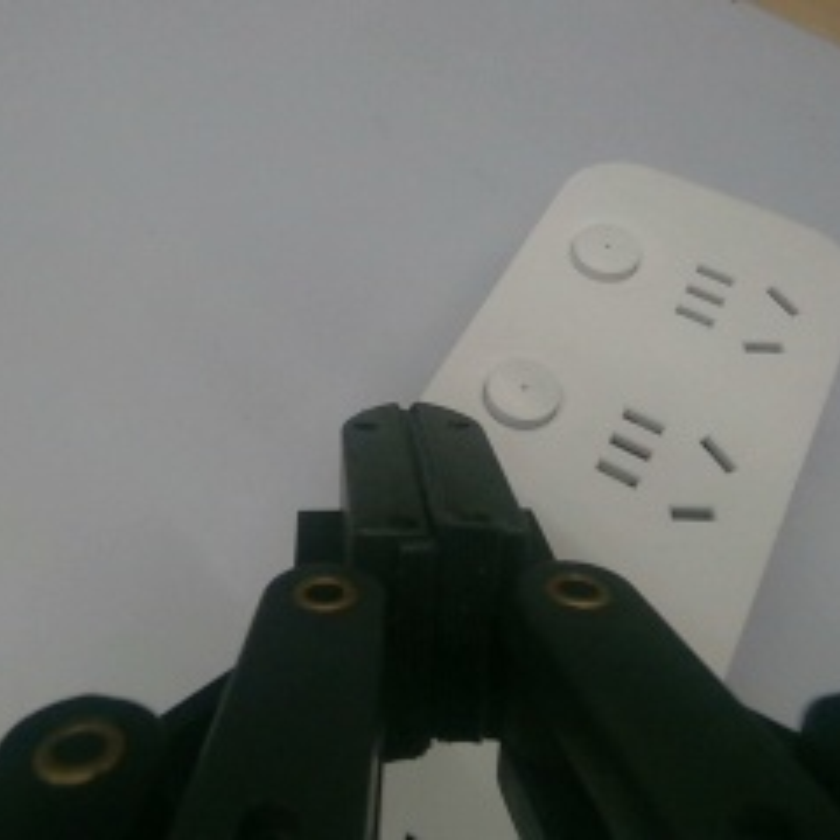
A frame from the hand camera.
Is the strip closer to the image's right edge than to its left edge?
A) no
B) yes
B)

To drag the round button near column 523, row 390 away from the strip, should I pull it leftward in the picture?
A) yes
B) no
A)

